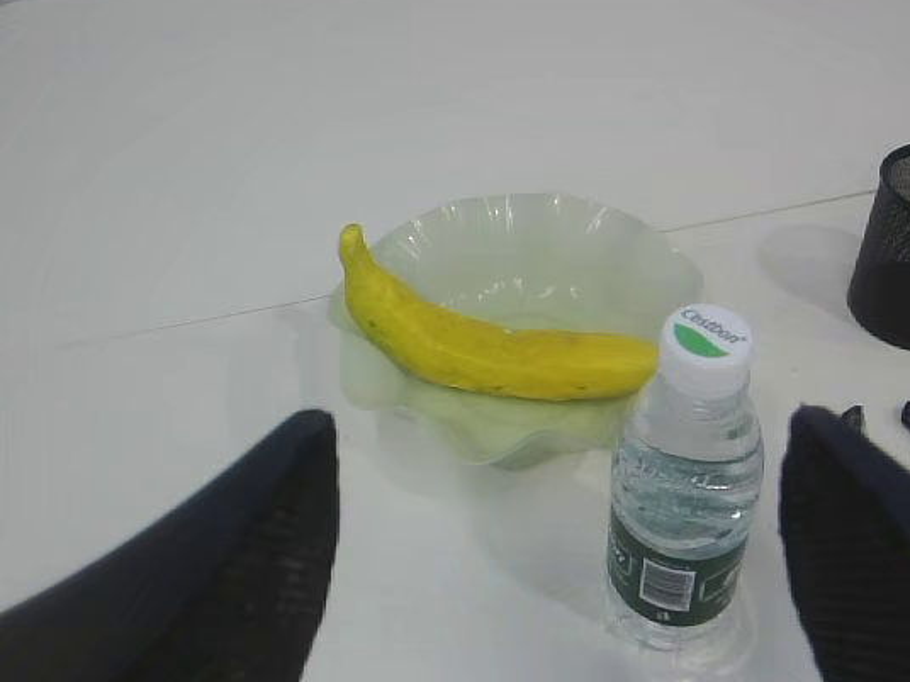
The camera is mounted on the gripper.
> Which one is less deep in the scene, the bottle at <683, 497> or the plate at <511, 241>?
the bottle
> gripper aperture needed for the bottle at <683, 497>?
5.7 cm
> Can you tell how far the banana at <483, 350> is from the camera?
48.0 cm
